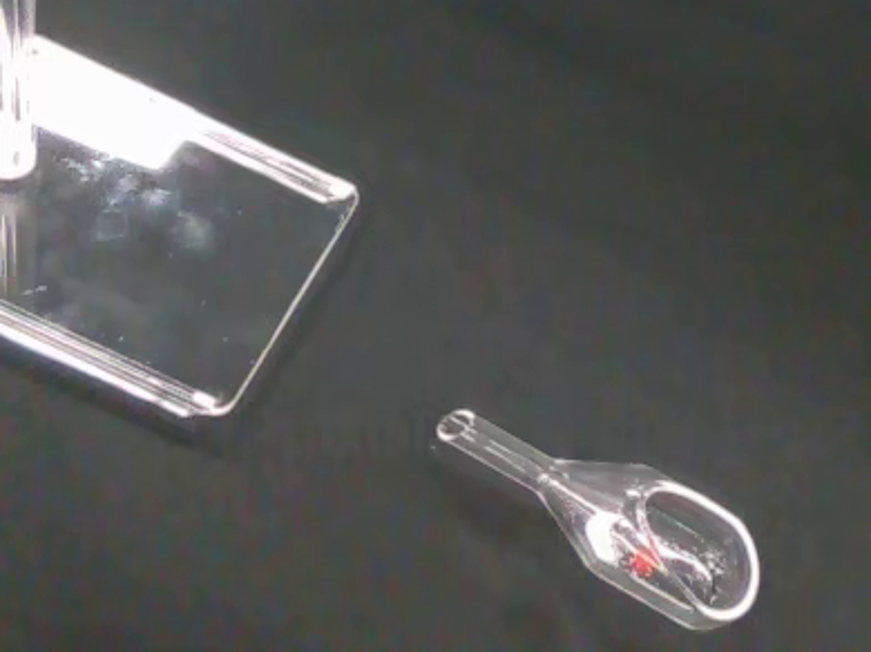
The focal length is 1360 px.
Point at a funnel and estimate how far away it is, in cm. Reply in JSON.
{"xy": [644, 532], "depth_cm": 40.9}
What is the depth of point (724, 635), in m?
0.411
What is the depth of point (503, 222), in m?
0.478
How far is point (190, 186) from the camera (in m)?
0.446
